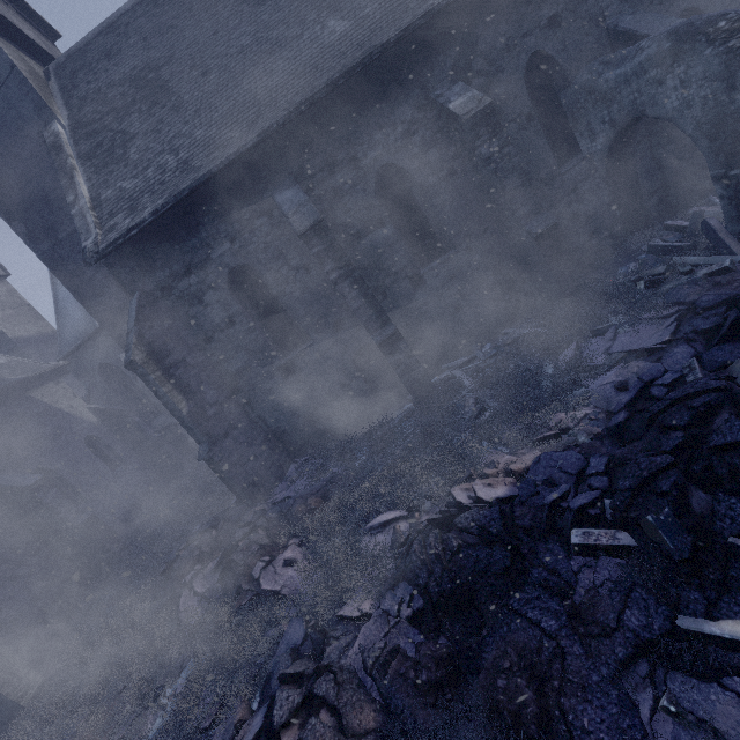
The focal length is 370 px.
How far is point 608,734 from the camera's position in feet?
8.87

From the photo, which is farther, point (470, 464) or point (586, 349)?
point (586, 349)

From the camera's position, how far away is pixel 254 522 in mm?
8125

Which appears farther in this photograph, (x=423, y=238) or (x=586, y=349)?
(x=423, y=238)

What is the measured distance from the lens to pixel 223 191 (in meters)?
8.60

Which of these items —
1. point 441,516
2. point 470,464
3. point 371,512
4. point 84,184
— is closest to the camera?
point 441,516

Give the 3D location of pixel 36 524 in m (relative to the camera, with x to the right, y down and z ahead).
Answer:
(-10.35, 4.79, 11.48)

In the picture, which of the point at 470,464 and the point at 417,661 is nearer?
the point at 417,661

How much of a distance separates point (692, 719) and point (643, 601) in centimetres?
73

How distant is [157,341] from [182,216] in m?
2.98

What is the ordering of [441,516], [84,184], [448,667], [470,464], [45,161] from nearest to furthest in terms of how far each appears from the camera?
[448,667] → [441,516] → [470,464] → [84,184] → [45,161]

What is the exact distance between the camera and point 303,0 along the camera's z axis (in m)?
9.01

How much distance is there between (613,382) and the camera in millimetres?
5656

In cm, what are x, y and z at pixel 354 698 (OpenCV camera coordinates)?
(-16, 346, 389)

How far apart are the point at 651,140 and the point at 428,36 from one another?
6.09 meters

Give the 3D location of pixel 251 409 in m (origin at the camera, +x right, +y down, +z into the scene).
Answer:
(-3.23, 1.09, 10.07)

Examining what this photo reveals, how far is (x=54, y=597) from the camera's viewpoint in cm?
1111

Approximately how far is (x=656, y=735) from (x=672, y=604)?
0.91m

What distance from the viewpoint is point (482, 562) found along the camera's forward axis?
4129mm

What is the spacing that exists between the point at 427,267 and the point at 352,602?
782 cm

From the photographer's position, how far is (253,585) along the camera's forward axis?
6.55m

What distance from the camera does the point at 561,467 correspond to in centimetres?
475

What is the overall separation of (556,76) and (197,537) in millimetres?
14444
